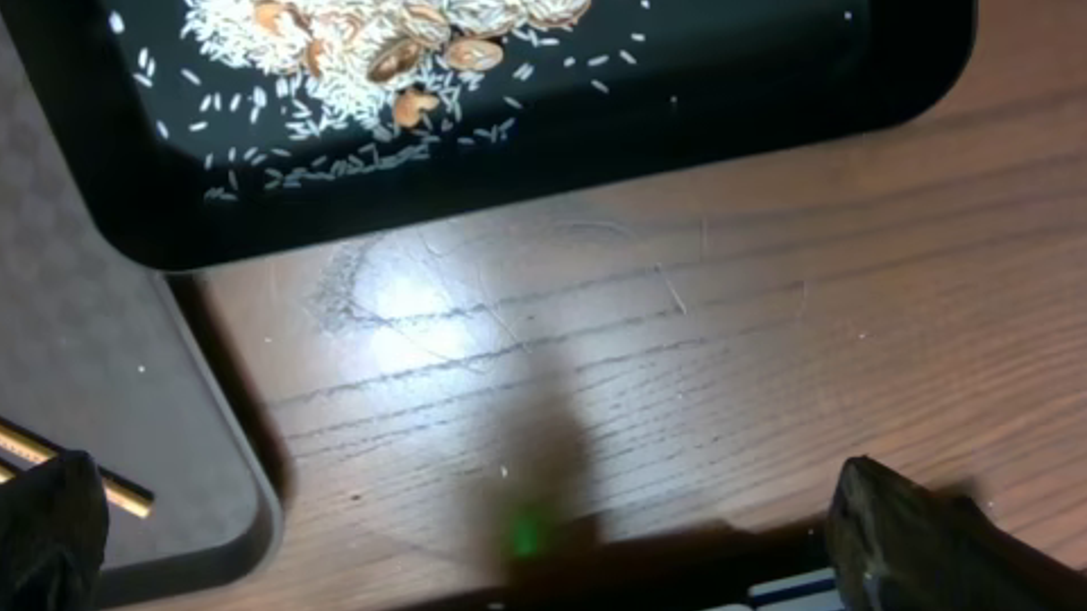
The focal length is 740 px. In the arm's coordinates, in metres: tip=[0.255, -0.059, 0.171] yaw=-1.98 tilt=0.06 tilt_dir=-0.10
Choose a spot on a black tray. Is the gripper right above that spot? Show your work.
Black tray: at (809, 39)
Where the gripper would land: (470, 178)
Error right in the image ≈ 0.112 m
Error up in the image ≈ 0.045 m
Image right, in the arm's axes = (cos(yaw), sin(yaw)) = (cos(-1.98), sin(-1.98)) = (-0.398, -0.917)
Image up, in the arm's axes = (-sin(yaw), cos(yaw)) = (0.917, -0.398)
Move = error right × image right + error up × image up = 0.112 × (-0.398, -0.917) + 0.045 × (0.917, -0.398) = (-0.003, -0.121) m
New position = tip + move = (0.255, -0.059) + (-0.003, -0.121) = (0.252, -0.180) m
Distance to move = √((-0.003)² + (-0.121)²) = 0.121 m
Lined up (within 0.02 m)? 0.121 ≥ 0.02, so no
